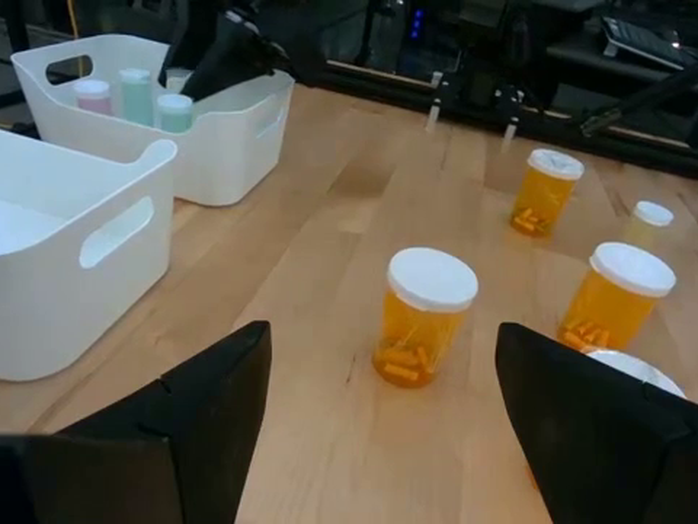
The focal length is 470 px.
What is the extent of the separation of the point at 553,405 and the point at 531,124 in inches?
26.07

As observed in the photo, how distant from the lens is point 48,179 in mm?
313

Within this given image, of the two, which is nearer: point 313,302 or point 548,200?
point 313,302

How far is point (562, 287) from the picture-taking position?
379mm

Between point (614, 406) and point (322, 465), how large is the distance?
0.18m

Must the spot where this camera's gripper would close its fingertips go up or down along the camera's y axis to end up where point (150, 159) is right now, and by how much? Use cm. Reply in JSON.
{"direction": "up", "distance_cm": 8.1}

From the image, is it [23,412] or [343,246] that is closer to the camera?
[23,412]

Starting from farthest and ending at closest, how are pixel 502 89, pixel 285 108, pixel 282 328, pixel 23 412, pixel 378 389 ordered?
pixel 502 89
pixel 285 108
pixel 282 328
pixel 378 389
pixel 23 412

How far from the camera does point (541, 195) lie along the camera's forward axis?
1.388 ft

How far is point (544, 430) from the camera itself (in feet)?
0.28

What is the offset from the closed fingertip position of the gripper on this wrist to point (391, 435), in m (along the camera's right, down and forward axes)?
(0.014, 0.068, 0.129)

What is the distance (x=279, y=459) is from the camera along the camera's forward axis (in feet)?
0.71

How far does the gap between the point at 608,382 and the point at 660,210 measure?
0.37m

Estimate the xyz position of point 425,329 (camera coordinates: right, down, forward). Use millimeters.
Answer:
(39, 35, 241)

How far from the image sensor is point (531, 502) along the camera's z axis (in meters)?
0.22

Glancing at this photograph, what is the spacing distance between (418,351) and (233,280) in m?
0.14

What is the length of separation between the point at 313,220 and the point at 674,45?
90.5 cm

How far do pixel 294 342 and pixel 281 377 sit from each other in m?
0.03

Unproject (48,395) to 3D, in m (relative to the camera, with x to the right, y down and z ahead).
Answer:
(-0.145, 0.064, 0.222)

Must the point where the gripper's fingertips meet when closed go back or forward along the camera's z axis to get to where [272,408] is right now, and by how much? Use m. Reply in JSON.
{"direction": "forward", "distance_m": 0.130}

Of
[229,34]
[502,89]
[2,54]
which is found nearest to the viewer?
[229,34]

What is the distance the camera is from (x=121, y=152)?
1.185 ft

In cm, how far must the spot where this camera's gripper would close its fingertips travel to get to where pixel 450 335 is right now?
14.7

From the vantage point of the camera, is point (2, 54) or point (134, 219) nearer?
point (134, 219)

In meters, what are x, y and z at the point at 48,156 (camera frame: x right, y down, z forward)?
(-0.197, -0.069, 0.303)

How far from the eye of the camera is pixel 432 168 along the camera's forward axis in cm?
53.4

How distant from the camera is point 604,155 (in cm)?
67.0
